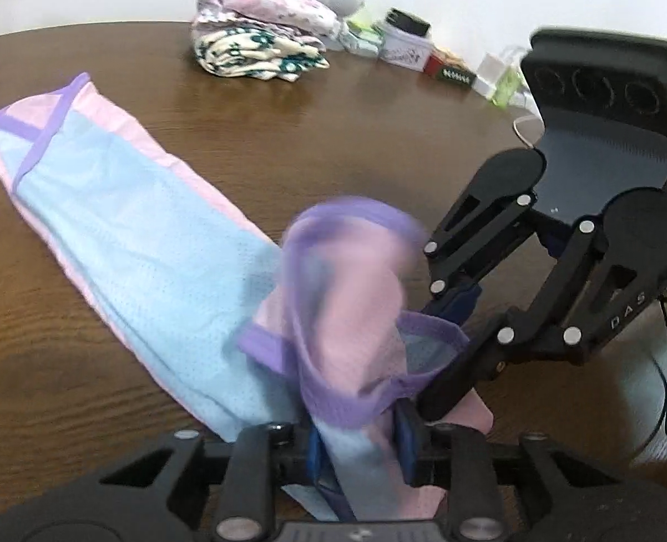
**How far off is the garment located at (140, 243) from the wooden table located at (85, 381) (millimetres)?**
I'd say 80 millimetres.

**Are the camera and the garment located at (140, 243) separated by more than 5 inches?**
yes

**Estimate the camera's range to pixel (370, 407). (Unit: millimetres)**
Somewhere near 125 millimetres.

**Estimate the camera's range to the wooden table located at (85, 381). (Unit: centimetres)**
I'd say 14 centimetres.

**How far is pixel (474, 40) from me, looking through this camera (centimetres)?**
76 centimetres.

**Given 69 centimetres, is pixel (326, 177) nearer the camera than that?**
yes

